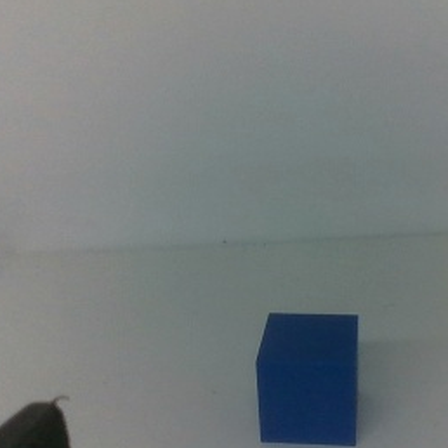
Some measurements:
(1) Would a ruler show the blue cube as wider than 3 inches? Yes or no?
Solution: No
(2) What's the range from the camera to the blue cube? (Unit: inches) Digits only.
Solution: 15.6
